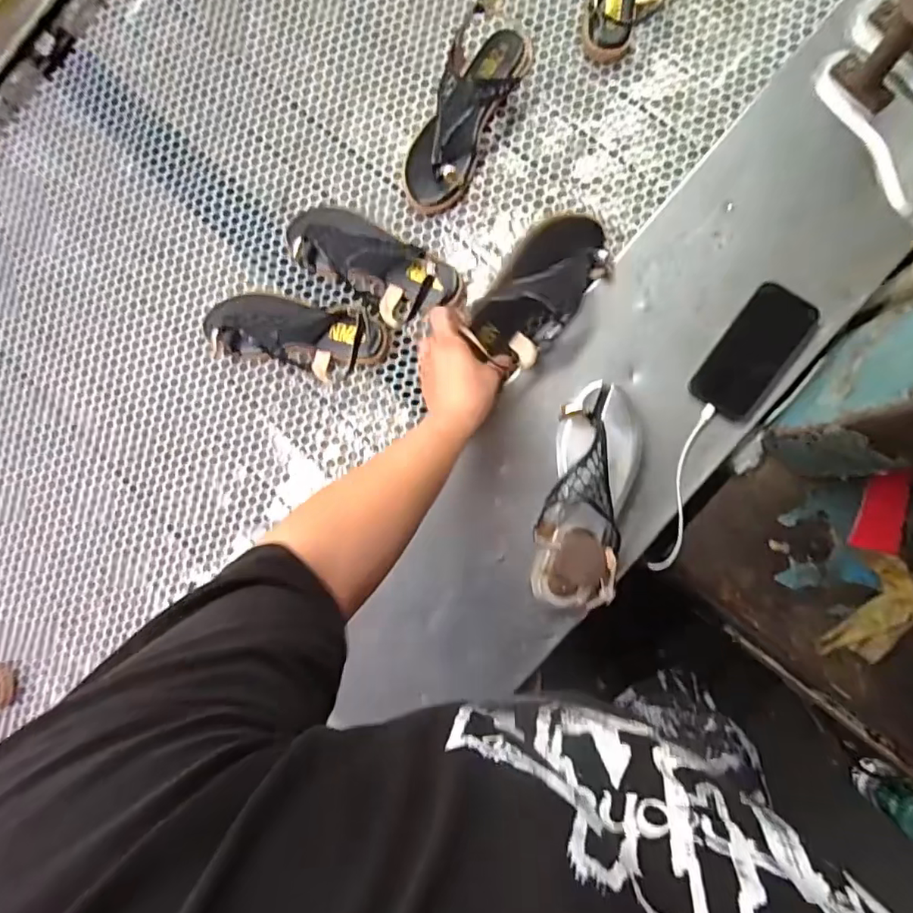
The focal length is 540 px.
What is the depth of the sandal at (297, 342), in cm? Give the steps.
Edges: (203, 319), (388, 353)
Actual size ≈ 23.1 cm
Size in the image = √((388 - 203)² + (353 - 319)²) = 188 px
Depth = focal length · actual size / size in the image = 540 · 23.1 / 188 = 66.4 cm
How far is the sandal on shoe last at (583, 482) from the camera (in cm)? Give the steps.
Edges: (609, 382), (565, 609)
Actual size ≈ 24.9 cm
Size in the image = √((609 - 565)² + (609 - 382)²) = 231 px
Depth = focal length · actual size / size in the image = 540 · 24.9 / 231 = 58.2 cm
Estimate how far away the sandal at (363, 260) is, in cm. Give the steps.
Edges: (300, 212), (450, 304)
Actual size ≈ 21.3 cm
Size in the image = √((450 - 300)² + (304 - 212)²) = 176 px
Depth = focal length · actual size / size in the image = 540 · 21.3 / 176 = 65.4 cm
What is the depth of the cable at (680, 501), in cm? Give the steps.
Edges: (710, 403), (658, 572)
Actual size ≈ 19.7 cm
Size in the image = √((710 - 658)² + (572 - 403)²) = 177 px
Depth = focal length · actual size / size in the image = 540 · 19.7 / 177 = 60.1 cm
